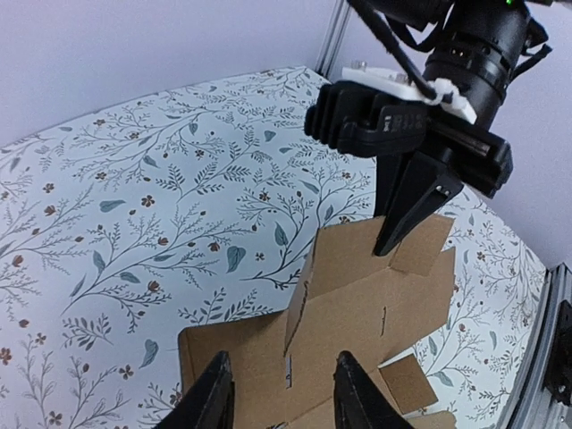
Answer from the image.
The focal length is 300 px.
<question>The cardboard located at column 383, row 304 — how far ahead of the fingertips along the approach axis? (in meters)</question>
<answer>Approx. 0.114 meters.</answer>
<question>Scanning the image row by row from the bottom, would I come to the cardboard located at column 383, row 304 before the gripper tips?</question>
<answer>No.</answer>
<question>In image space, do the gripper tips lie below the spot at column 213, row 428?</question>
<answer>No.</answer>
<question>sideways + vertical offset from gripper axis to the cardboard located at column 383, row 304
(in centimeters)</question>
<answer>Right 8.1 centimeters and down 7.9 centimeters.</answer>
